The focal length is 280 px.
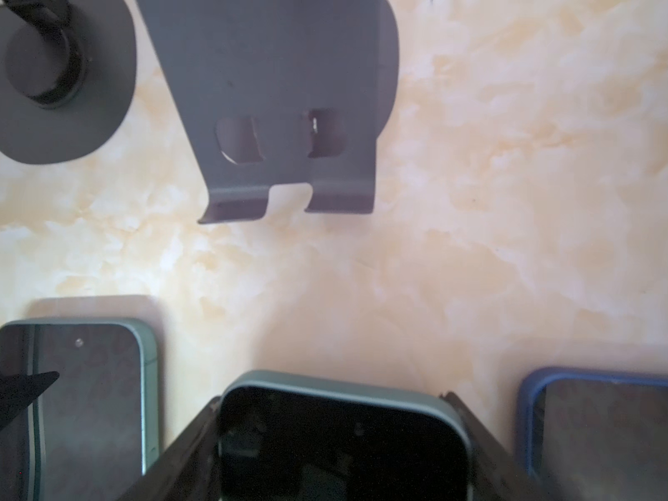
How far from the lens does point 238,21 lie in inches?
2.65

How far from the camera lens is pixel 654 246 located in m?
0.10

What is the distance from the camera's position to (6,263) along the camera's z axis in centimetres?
12.6

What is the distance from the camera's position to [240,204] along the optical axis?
95mm

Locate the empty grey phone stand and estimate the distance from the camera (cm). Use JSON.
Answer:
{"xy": [279, 109], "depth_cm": 8.2}

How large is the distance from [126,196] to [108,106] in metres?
0.04

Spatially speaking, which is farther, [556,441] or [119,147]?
[119,147]

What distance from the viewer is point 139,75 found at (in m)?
0.12

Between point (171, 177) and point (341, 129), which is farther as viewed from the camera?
point (171, 177)

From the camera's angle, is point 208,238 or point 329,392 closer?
point 329,392

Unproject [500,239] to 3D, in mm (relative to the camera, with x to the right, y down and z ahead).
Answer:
(61, -4, 103)

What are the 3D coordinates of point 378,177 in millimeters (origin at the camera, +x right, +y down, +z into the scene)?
(17, -27, 109)

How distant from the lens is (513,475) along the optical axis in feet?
0.20

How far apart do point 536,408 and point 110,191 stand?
0.18 m

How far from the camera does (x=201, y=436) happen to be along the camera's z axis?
7.7cm

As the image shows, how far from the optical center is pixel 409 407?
0.08 metres

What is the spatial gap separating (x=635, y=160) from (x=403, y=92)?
85 millimetres

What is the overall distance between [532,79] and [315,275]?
0.350 feet
